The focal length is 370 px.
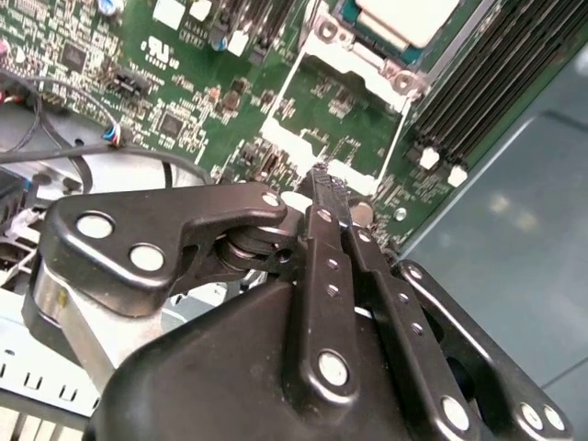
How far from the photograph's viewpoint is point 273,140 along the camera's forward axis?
0.539ft

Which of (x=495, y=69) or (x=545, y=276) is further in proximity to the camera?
(x=495, y=69)

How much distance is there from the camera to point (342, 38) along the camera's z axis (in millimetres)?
178

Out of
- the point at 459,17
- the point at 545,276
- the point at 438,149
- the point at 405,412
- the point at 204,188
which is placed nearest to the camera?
the point at 405,412

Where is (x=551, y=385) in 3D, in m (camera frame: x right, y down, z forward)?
(0.089, 0.057, 0.123)

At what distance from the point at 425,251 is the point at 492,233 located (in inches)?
1.85

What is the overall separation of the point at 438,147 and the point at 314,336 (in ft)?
0.542

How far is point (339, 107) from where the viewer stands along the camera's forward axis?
0.200 meters

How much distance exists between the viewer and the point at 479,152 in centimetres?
20.9

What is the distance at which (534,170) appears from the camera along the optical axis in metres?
0.176

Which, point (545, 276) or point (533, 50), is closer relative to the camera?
point (545, 276)

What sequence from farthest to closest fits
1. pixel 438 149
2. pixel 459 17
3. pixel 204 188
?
pixel 438 149, pixel 459 17, pixel 204 188

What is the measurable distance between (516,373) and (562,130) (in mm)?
132

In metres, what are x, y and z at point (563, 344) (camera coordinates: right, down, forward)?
(0.095, 0.044, 0.127)

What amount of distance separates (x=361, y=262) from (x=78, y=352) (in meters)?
0.075

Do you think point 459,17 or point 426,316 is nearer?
point 426,316

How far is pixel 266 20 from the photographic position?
175mm

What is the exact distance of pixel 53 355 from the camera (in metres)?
0.184

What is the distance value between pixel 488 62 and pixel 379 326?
163mm

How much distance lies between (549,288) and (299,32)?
159mm

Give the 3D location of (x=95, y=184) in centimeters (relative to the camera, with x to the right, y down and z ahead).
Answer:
(-13.2, -2.3, 24.2)

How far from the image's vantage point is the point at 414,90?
19.0 cm

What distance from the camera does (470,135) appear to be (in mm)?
202
